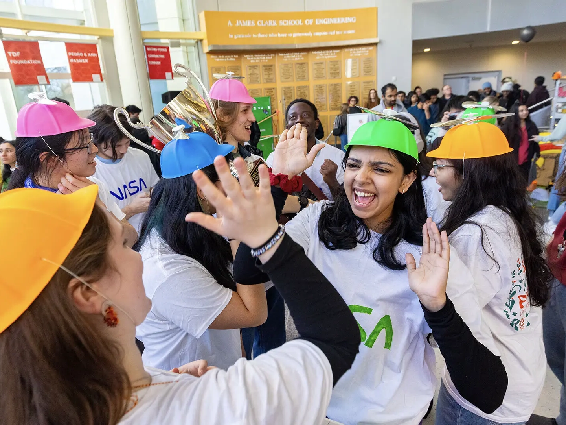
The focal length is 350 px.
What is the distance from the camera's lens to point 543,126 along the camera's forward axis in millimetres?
7125

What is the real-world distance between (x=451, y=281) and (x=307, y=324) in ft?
1.92

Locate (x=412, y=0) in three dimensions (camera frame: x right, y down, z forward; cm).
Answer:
(275, -451, 755)

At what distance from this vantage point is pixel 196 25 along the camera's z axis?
7.41 m

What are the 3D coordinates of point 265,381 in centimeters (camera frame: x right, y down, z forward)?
(-3, 30, 63)

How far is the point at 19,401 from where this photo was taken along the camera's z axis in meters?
0.56

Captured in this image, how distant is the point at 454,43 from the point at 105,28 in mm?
8365

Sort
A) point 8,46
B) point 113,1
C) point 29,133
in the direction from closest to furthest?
point 29,133, point 8,46, point 113,1

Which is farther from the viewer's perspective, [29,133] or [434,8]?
[434,8]

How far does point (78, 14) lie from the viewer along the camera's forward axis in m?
6.24

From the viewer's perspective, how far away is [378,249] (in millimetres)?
1187

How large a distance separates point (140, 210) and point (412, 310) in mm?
1741

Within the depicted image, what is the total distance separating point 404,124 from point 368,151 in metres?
0.20

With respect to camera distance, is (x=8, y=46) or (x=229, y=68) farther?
(x=229, y=68)

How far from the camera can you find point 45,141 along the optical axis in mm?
1718

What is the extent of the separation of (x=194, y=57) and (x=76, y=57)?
2.41m

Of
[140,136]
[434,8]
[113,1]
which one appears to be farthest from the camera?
[434,8]

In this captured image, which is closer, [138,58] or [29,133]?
[29,133]

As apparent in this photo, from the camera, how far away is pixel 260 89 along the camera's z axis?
7.87 m

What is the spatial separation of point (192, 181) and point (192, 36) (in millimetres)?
7012

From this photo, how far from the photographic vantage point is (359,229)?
4.16 ft

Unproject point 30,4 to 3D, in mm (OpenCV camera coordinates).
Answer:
(-4089, -3362, 5636)

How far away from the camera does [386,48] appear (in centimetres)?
772
